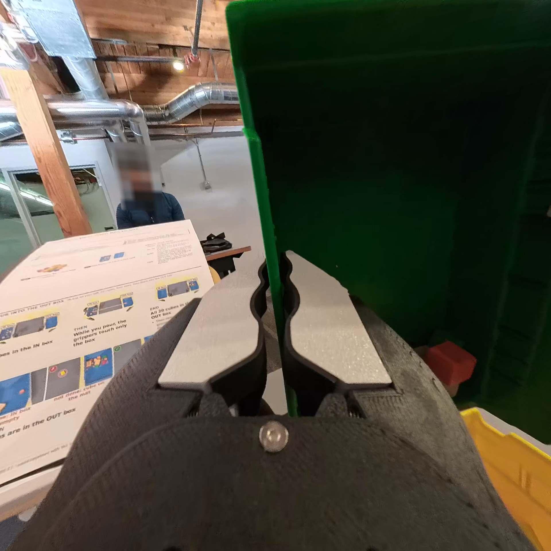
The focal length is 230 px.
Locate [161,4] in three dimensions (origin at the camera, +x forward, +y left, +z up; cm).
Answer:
(222.5, 109.8, 260.6)

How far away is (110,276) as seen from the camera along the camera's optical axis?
0.352 meters

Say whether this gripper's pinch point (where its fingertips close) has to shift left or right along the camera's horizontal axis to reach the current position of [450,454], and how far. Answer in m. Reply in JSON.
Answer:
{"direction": "right", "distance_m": 0.037}

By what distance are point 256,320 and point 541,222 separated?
0.214 metres

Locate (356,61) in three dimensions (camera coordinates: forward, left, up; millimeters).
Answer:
(111, -39, 103)

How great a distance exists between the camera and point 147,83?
3.240 metres

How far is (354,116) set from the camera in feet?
0.540

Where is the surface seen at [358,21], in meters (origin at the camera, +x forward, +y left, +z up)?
(0.087, -0.031, 0.096)

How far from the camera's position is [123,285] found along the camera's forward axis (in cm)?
34.1

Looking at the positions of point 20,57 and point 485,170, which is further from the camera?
point 20,57

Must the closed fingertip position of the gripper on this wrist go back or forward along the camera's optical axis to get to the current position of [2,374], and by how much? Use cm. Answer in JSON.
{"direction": "forward", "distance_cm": 11.2}

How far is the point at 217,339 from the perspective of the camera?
0.076 metres

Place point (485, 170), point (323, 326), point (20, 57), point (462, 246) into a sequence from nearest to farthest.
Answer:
point (323, 326) → point (485, 170) → point (462, 246) → point (20, 57)

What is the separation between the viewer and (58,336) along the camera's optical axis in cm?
28.6

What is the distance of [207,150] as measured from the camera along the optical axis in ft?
14.016

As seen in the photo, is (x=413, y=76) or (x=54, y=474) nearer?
(x=413, y=76)

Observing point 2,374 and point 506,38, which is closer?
point 506,38

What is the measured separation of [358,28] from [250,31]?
4.3 cm

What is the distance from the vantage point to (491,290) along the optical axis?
7.71 inches

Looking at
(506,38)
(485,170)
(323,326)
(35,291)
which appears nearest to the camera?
(323,326)

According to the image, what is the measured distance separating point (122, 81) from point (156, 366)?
14.026 ft

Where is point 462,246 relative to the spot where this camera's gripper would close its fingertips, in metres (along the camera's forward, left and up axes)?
(0.066, -0.169, 0.016)

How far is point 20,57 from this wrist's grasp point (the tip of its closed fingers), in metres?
2.843

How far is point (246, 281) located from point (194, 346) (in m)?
0.038

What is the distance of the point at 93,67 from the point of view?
6.594ft

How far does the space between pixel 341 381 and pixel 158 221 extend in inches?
90.73

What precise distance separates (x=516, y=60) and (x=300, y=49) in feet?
0.414
